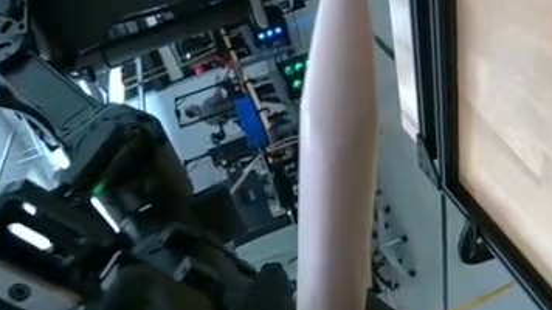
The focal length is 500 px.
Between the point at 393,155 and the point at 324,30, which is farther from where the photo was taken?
the point at 393,155

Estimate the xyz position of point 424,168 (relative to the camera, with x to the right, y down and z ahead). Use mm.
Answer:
(215, 20, 733)

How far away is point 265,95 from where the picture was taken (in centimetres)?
536.5

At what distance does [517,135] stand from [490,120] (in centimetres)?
4.7

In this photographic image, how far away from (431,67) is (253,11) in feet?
1.819

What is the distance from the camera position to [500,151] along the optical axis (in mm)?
549

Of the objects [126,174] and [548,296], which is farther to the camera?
[548,296]

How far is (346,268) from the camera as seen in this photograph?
0.223 feet

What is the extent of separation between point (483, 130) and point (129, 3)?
1.308ft

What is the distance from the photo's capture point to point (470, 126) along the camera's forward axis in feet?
1.970

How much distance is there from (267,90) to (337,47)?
5.387 metres

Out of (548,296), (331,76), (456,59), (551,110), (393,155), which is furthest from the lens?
(393,155)

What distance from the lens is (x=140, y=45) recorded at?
108.9cm

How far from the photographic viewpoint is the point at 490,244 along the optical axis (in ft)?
1.973

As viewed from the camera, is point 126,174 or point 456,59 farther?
point 456,59

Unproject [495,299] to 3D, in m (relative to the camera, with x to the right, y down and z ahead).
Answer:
(1.294, 0.857, 2.916)

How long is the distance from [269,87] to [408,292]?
2.538 m

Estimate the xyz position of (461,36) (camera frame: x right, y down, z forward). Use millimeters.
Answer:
(199, -126, 555)

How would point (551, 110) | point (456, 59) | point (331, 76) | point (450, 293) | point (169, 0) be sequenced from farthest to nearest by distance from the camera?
1. point (450, 293)
2. point (456, 59)
3. point (169, 0)
4. point (551, 110)
5. point (331, 76)

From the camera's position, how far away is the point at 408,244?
4332 mm

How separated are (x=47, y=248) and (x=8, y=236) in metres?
0.015

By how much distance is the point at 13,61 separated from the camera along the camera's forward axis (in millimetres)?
390

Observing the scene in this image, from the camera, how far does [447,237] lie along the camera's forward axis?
11.155 feet
